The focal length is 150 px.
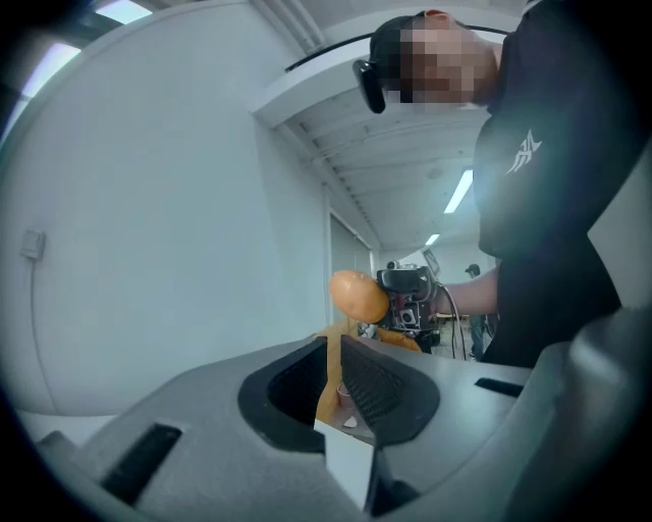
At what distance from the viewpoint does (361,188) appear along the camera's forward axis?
90.52 inches

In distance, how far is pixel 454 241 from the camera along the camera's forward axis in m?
3.839

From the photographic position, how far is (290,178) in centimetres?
127.3

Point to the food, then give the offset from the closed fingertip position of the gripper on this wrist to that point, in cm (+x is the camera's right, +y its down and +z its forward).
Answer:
(356, 296), offset (3.1, -0.7, 9.2)

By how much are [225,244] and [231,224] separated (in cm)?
11.8

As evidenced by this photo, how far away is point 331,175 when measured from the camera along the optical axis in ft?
6.011

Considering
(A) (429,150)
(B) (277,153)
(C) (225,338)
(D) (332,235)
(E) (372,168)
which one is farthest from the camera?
(D) (332,235)

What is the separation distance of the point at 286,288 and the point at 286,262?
0.196 metres

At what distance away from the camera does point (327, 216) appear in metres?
1.860

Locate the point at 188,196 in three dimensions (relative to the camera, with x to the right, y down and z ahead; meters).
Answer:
(-0.646, -0.306, 0.543)

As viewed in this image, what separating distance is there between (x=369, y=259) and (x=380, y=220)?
5.251ft

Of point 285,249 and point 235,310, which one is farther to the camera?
point 285,249

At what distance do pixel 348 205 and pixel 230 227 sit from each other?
2.070 metres

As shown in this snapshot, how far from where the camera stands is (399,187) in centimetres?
218.6

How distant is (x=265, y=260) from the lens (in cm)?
97.3

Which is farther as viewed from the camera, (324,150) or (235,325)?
(324,150)

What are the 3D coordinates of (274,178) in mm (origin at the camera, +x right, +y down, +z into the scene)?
(-410, -643, 1078)

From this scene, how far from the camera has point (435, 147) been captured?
4.369 feet
